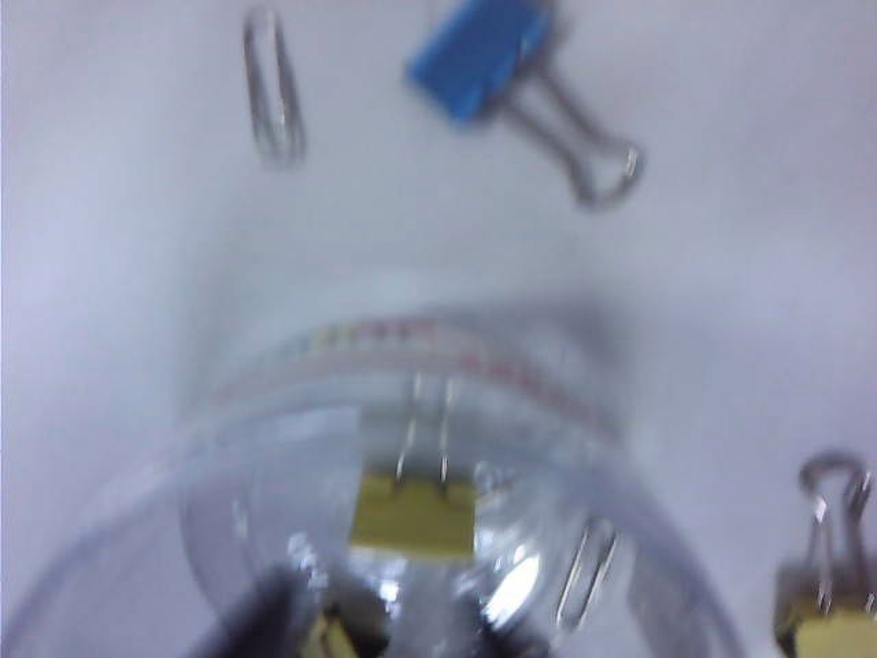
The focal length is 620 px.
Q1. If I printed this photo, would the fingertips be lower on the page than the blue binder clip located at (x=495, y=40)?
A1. yes

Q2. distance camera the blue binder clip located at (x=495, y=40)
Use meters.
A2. 0.115

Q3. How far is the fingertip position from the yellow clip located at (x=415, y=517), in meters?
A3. 0.033

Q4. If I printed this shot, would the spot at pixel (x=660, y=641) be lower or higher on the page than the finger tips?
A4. lower

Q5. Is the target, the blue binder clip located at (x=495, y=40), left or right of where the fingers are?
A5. right

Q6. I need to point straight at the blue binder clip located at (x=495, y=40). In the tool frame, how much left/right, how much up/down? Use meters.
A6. right 0.017 / up 0.066

